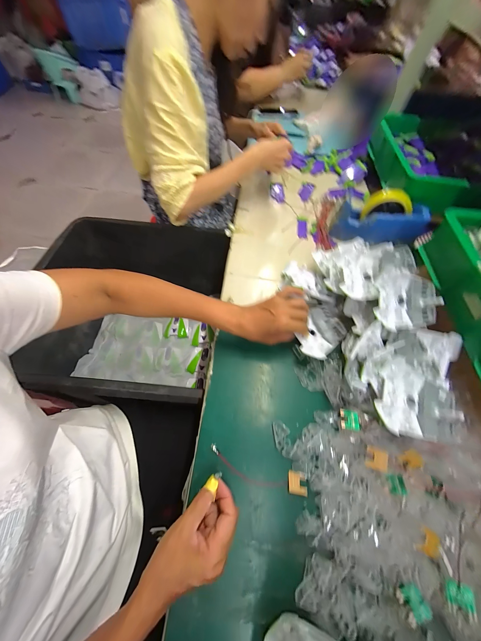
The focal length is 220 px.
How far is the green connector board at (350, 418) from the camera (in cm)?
34.3
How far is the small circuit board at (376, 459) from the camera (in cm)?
30.6
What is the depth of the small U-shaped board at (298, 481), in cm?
31.7
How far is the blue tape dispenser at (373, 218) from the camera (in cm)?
53.5
